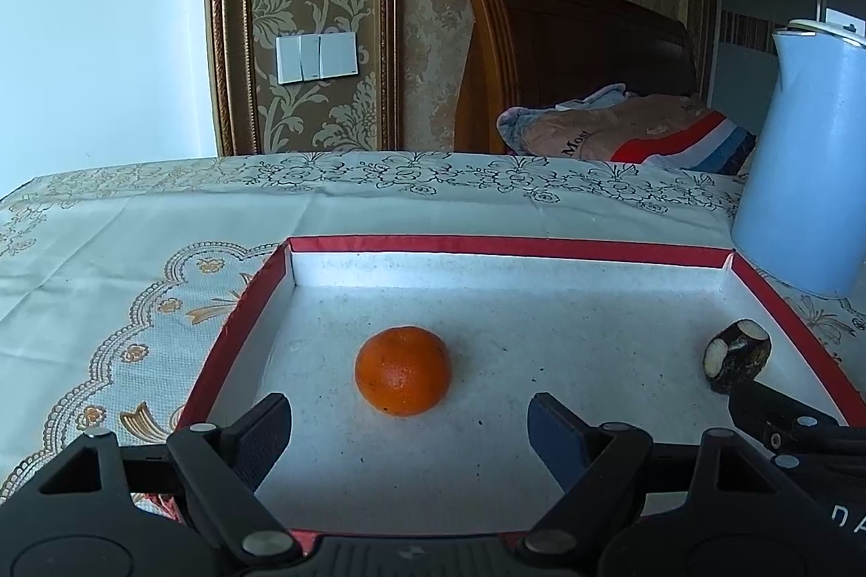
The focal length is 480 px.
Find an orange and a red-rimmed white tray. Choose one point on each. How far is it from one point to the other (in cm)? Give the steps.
Orange: at (402, 367), depth ≈ 20.3 cm
Red-rimmed white tray: at (606, 326), depth ≈ 27.6 cm
Gap across the image ≈ 12.3 cm
Depth gap = 27.6 - 20.3 = 7.3 cm
Total distance = √(gap across the image² + depth gap²) = √(12.3² + 7.3²) = 14.3 cm
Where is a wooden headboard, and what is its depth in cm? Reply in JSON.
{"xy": [549, 41], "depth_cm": 119.8}
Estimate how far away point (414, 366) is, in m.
0.20
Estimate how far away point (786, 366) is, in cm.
22.9
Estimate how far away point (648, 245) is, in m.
0.30
